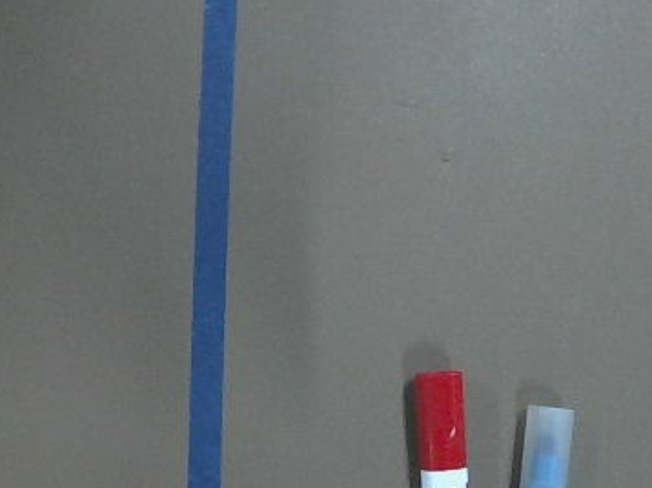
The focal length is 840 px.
Drag the red cap at (443, 386) horizontally toward the nearest side edge of the frame. Which of its sides is at the back, right or left? -> Left.
Tapping the red cap at (443, 386) on its right edge sends it which way, toward the centre or away from the centre of the image? -> Toward the centre.
